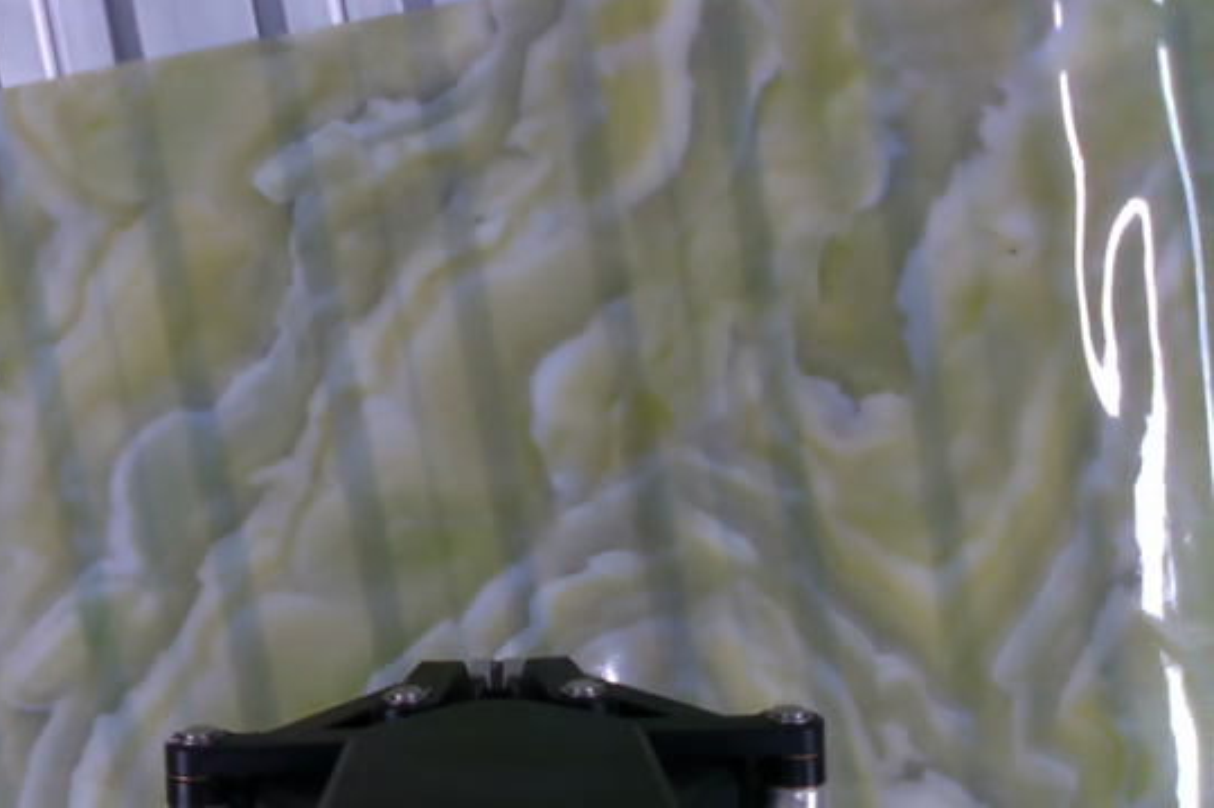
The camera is 0.28 m above the table.
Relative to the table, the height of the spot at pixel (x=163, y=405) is 0.00 m.
